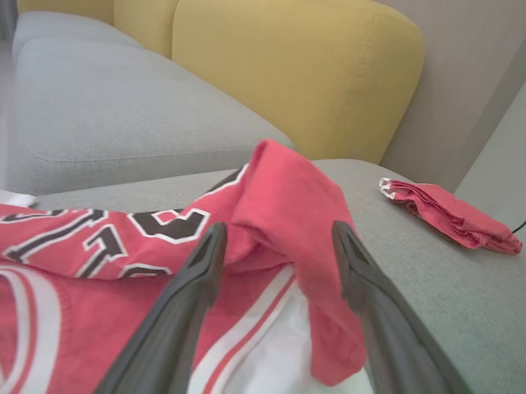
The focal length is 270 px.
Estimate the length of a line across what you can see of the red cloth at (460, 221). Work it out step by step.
Real span ≈ 21.4 cm
Opposite edges: (387, 178), (516, 254)
Apparent span = √((516 - 387)² + (254 - 178)²) = 150 px
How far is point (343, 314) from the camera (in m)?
0.12
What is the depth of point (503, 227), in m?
0.36
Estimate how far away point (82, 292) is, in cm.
15.4
